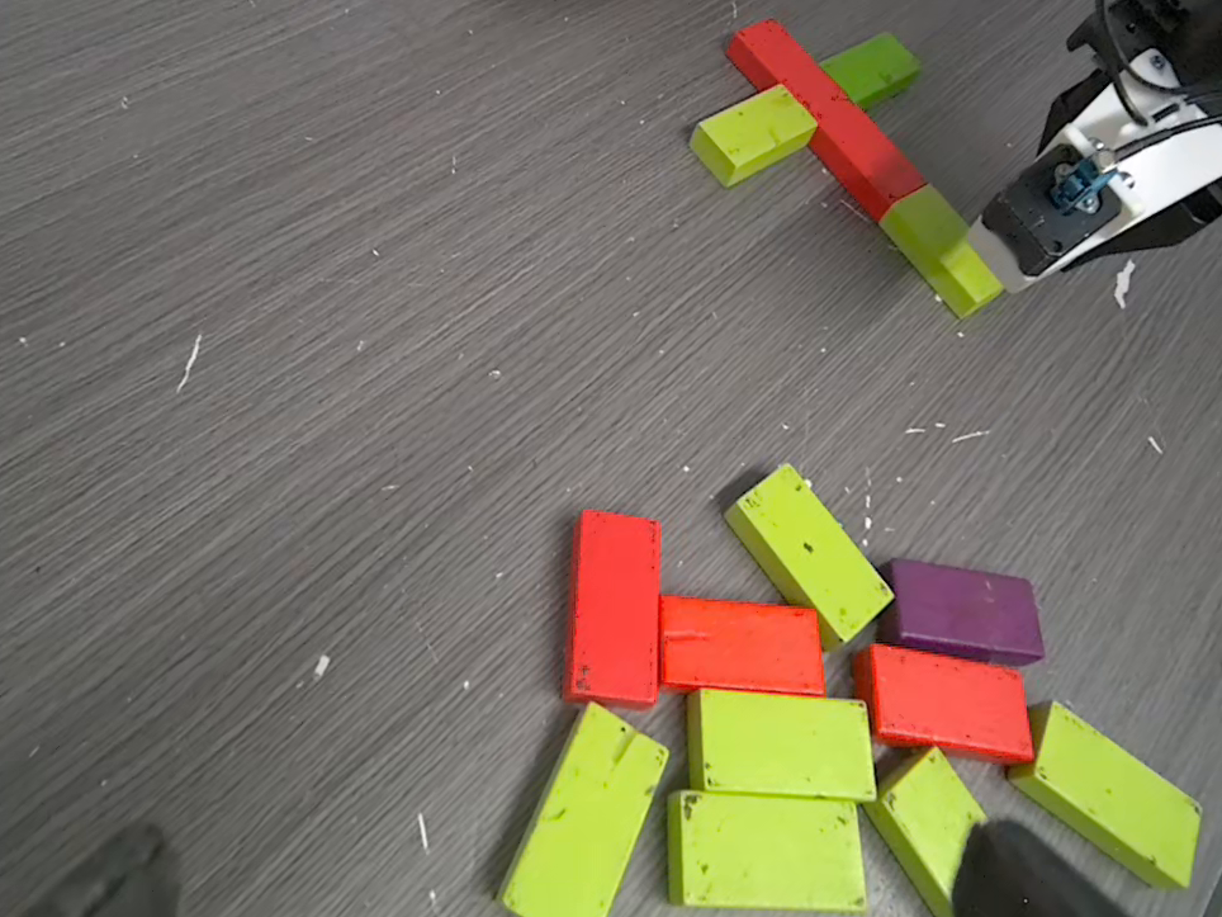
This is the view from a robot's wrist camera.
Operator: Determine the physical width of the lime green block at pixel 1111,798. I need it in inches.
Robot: 1.3
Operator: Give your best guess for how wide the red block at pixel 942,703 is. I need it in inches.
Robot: 1.2
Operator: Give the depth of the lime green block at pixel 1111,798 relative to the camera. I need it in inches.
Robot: 11.4
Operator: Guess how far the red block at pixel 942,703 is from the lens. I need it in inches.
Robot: 11.5
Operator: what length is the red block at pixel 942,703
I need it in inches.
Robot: 2.5
